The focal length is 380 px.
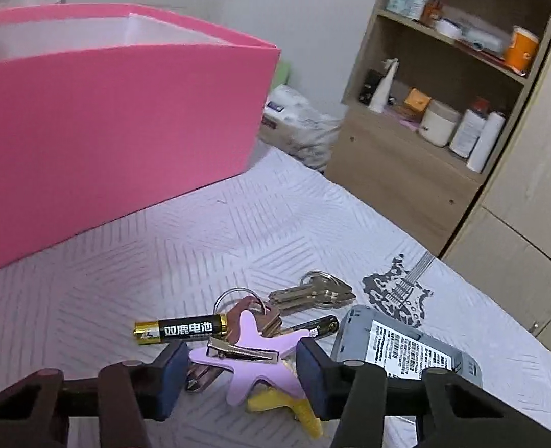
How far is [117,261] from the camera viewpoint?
0.203m

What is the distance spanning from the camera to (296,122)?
133.3cm

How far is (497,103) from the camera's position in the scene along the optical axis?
1.030m

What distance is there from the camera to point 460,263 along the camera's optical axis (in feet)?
3.305

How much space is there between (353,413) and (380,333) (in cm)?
15.1

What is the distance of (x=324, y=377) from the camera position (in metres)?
0.096

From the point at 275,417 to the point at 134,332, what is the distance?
0.077 m

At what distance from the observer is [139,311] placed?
18.1cm

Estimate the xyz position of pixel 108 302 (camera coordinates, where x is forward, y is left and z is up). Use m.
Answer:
(0.179, 0.085, -0.039)

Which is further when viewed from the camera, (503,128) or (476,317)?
(503,128)

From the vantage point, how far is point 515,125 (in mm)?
832

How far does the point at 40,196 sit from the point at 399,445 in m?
0.215

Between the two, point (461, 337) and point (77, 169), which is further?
point (461, 337)

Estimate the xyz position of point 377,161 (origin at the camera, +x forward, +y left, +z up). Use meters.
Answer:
(1.104, -0.305, 0.190)

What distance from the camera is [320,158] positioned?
4.539 feet

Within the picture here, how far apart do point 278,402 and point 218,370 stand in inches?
1.18

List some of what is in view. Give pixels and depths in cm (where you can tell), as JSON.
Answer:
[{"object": "yellow star clip", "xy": [307, 417]}, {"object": "white quilted bed", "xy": [141, 267], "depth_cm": 20.5}, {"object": "lilac star-shaped hair clip", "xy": [253, 355], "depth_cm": 15.3}, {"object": "black-and-gold battery", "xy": [181, 330], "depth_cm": 17.4}]

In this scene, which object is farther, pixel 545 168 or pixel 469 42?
pixel 469 42
